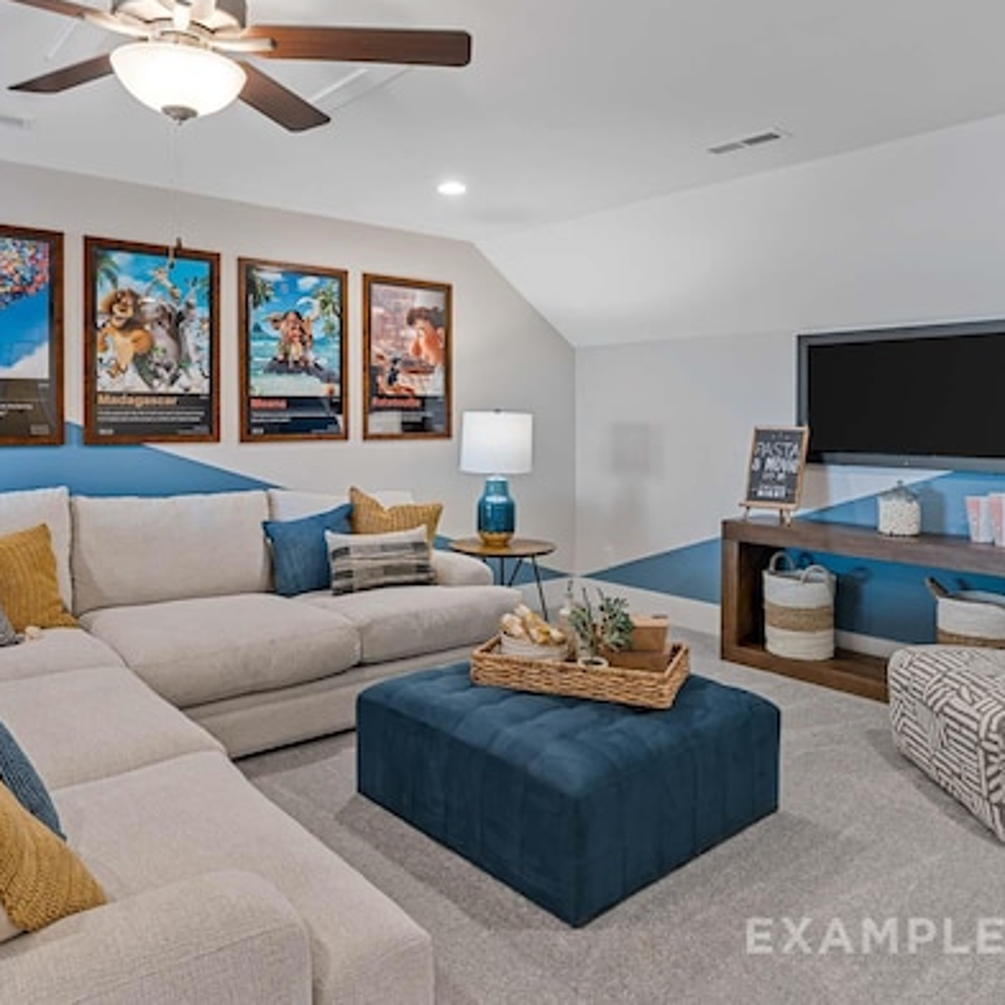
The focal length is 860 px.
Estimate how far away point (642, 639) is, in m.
2.77
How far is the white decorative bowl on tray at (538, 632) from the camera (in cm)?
277.7
